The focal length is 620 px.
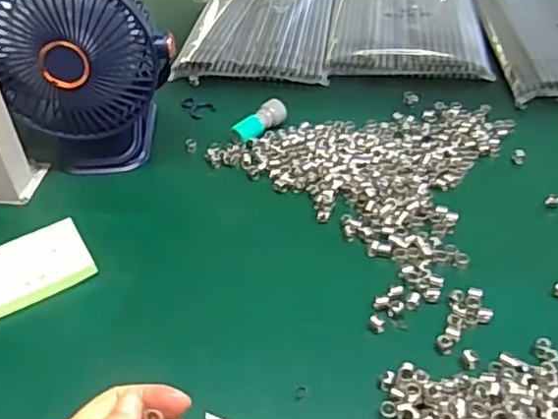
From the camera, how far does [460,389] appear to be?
1.232 ft

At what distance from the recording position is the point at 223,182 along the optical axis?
0.56 metres

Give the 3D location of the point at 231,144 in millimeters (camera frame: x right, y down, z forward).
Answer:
(-47, -64, 598)

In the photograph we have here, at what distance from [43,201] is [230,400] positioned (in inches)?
11.15

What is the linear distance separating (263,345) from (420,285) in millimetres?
123

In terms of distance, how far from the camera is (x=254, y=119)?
2.010 ft

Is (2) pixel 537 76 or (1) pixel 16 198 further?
(2) pixel 537 76

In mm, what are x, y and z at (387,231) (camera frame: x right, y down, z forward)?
(87, 18, 497)

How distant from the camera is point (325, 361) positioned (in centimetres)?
41.1

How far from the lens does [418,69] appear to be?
0.70m

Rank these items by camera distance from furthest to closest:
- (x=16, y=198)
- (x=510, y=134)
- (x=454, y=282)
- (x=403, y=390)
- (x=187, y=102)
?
1. (x=187, y=102)
2. (x=510, y=134)
3. (x=16, y=198)
4. (x=454, y=282)
5. (x=403, y=390)

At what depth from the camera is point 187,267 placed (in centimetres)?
49.0

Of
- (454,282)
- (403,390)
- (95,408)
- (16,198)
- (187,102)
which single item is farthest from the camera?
(187,102)

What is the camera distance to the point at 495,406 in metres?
0.36

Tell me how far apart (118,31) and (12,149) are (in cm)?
13.7

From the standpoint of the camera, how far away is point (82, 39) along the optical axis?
0.52 metres

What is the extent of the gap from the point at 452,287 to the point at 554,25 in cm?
45.6

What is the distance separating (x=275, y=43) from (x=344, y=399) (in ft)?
1.54

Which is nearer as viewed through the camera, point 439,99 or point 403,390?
point 403,390

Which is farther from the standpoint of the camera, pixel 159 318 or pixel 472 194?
pixel 472 194

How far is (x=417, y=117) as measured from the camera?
0.63 m

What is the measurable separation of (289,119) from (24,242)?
0.28 meters

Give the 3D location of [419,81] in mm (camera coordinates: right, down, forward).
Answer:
(157, -143, 685)
